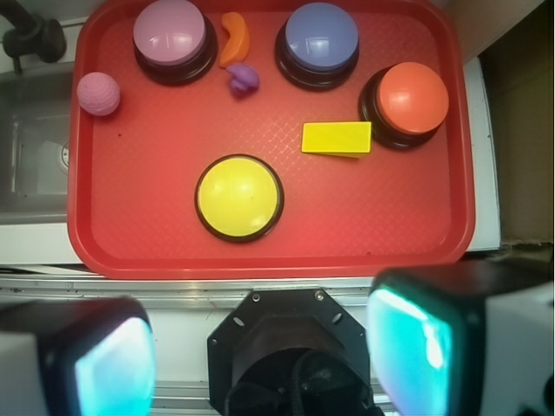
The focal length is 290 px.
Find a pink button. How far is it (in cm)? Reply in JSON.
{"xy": [168, 30], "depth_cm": 26.2}
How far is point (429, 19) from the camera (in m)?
0.292
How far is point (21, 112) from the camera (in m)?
0.305
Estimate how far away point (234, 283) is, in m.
0.283
